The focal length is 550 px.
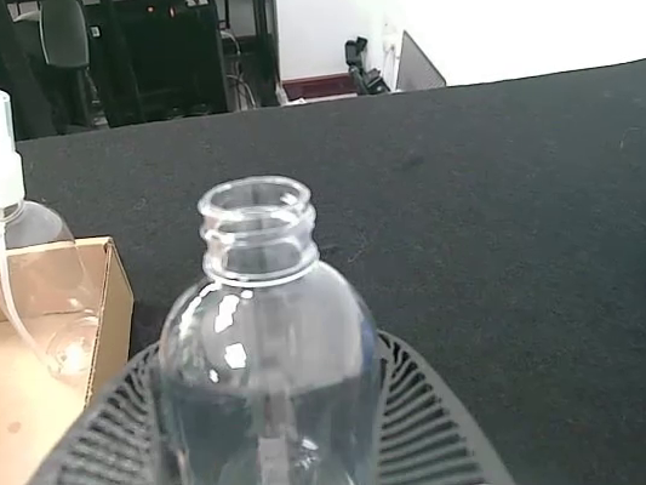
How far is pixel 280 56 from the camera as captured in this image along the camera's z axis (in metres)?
1.692

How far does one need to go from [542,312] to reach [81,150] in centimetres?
34.1

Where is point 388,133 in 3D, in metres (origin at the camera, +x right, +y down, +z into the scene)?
(0.049, -0.081, 0.416)

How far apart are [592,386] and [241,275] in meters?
0.226

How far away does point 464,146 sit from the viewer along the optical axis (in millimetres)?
400

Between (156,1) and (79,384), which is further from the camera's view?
(156,1)

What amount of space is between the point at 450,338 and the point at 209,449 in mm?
203

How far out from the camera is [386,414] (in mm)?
101

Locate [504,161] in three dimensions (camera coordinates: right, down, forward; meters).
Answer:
(0.125, -0.055, 0.386)

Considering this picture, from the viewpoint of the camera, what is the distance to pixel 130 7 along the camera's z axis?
4.660ft

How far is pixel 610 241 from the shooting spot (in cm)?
32.9

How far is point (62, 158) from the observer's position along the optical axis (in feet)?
1.348

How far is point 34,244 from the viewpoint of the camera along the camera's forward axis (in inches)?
8.88

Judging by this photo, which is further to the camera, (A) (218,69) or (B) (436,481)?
(A) (218,69)

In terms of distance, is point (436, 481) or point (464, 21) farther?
point (464, 21)

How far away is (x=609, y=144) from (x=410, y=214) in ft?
0.514

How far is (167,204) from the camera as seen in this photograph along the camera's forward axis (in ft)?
1.209
